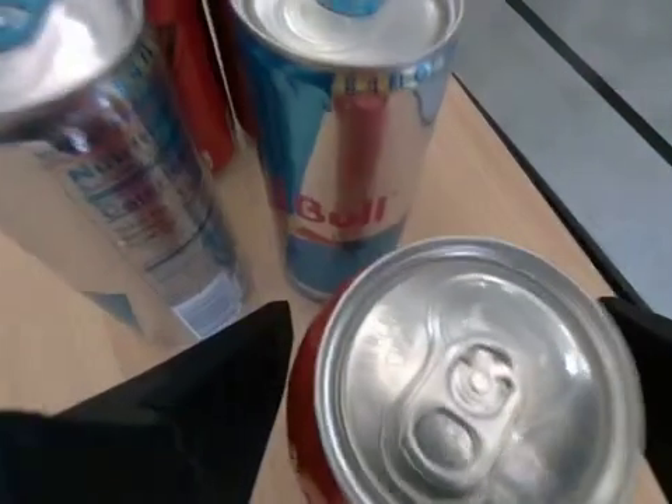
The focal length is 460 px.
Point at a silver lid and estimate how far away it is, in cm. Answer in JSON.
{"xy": [387, 39], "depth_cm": 9.5}
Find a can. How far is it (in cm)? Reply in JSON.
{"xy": [79, 170], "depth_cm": 9.1}
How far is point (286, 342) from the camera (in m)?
0.10
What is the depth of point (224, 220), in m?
0.15
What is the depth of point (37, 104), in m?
0.08
